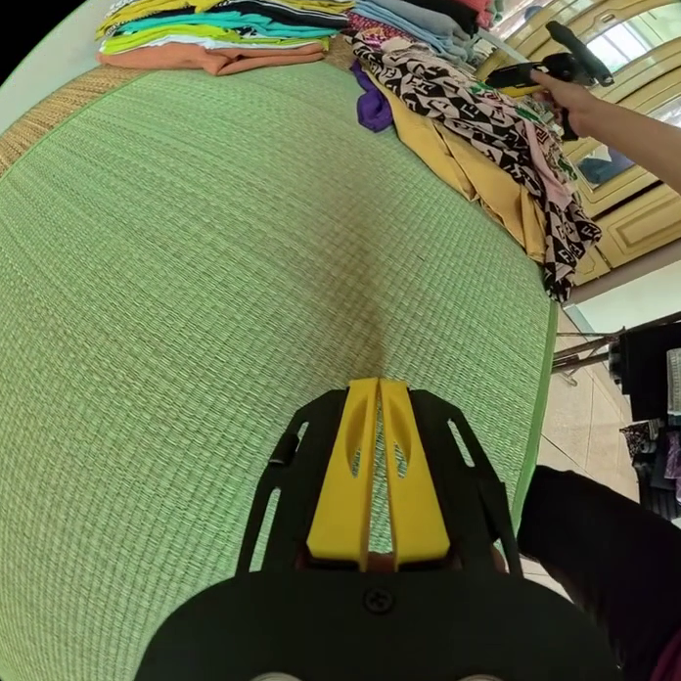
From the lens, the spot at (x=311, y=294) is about 22.1 cm away.
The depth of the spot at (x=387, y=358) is 22.0 cm.
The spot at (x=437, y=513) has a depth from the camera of 6.0 cm.
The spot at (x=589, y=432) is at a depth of 124.5 cm.
